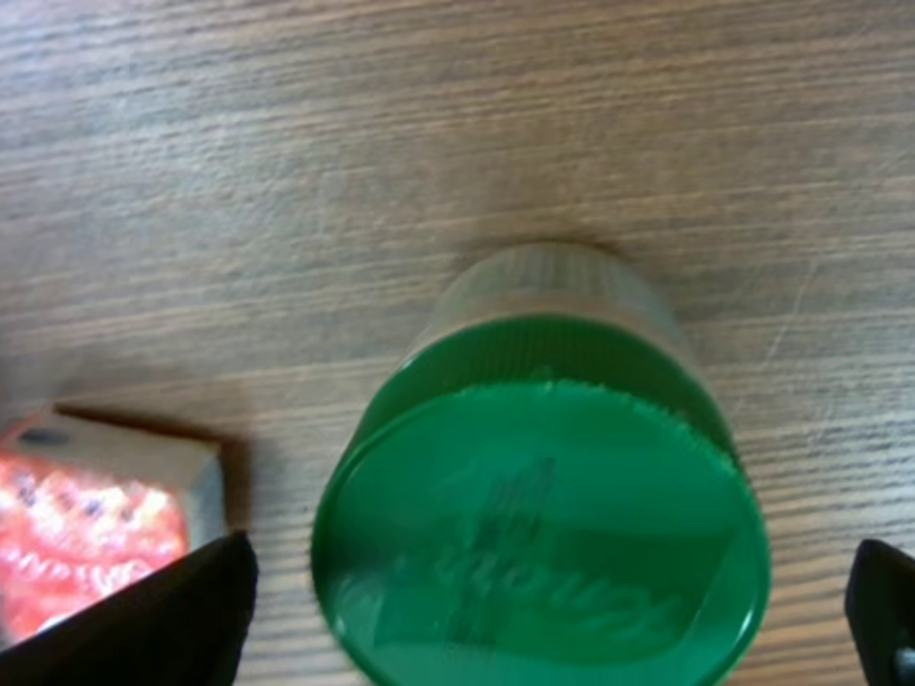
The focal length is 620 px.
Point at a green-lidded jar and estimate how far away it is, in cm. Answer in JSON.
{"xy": [542, 545], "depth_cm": 8.5}
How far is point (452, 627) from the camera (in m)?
0.090
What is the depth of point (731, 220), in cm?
15.1
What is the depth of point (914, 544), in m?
0.183
